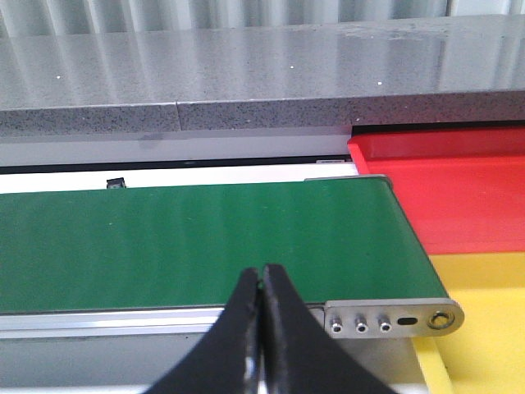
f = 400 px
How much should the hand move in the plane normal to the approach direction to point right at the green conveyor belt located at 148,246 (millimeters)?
It's 86 mm left and 75 mm down.
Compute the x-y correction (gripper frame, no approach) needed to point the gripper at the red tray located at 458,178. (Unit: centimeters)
In gripper coordinates, pointing the fingers straight at the red tray located at 458,178 calls for a shift of 23.2 cm right and 9.0 cm down.
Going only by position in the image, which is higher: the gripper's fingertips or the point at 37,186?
In the image, the point at 37,186 appears higher than the gripper's fingertips.
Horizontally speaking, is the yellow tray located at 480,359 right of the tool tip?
Yes
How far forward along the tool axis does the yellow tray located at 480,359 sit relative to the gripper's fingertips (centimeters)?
About 12.0 cm.
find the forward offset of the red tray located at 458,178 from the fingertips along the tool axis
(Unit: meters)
About 0.365 m, forward only.
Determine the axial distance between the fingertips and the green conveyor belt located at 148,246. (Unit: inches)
About 6.6 in.
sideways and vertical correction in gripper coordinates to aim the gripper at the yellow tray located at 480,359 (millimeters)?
Move the gripper 145 mm right and 134 mm down.
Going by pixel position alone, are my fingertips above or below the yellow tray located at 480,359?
The fingertips appear above the yellow tray located at 480,359 in the shot.
